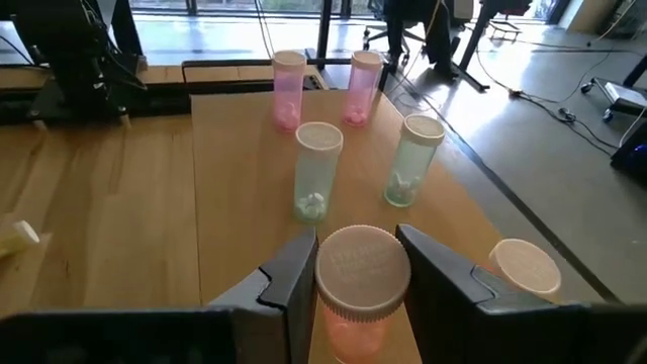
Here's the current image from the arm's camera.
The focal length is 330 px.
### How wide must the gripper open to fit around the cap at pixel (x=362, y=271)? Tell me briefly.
The physical width of the cap at pixel (x=362, y=271) comes out to 0.024m.

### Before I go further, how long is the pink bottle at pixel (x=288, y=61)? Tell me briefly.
The longest side of the pink bottle at pixel (x=288, y=61) is approximately 0.066m.

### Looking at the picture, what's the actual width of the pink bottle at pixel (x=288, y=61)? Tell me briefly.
From the image, the width of the pink bottle at pixel (x=288, y=61) is estimated at 0.022m.

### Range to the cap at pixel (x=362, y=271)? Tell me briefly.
From the viewpoint of this photo, the cap at pixel (x=362, y=271) is 0.085m away.

